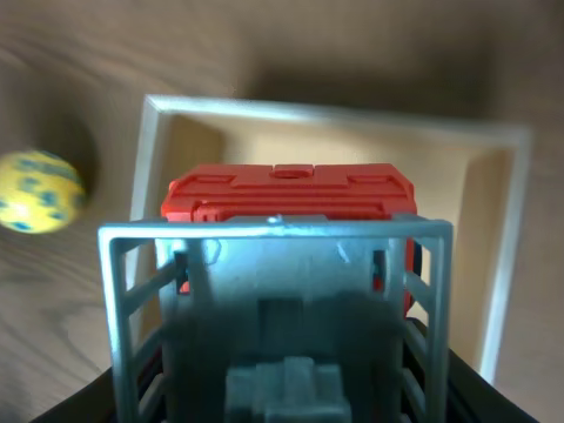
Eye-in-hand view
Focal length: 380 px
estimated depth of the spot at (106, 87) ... 328 mm
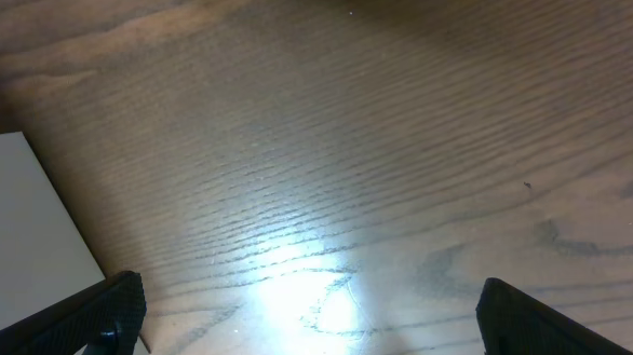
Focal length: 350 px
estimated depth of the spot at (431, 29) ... 203 mm
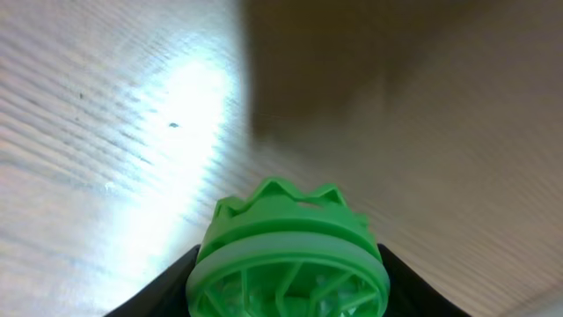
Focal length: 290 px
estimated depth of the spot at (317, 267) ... 67 mm
